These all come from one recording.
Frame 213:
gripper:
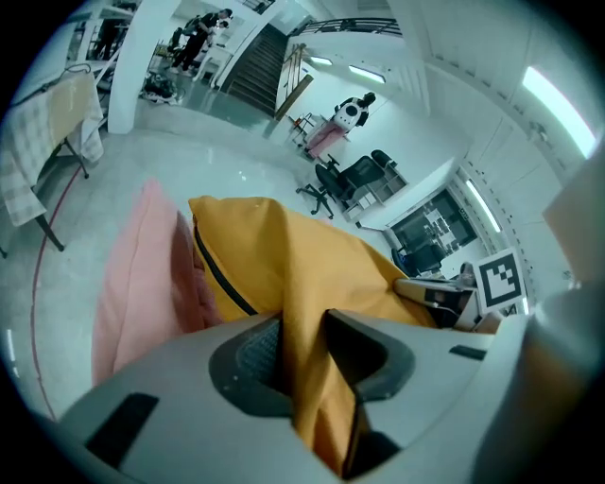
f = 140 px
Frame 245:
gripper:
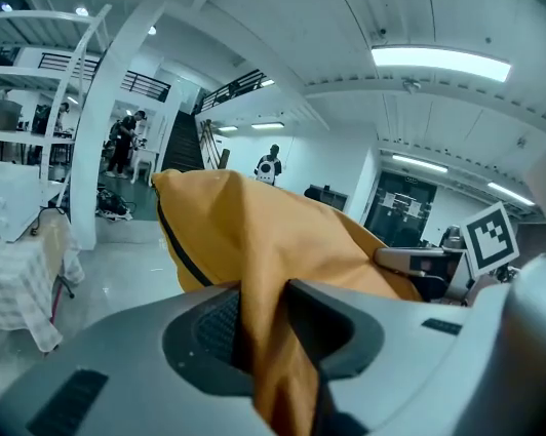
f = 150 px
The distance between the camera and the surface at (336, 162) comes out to 3.02 meters.
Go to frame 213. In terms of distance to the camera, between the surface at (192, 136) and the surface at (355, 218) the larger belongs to the surface at (355, 218).
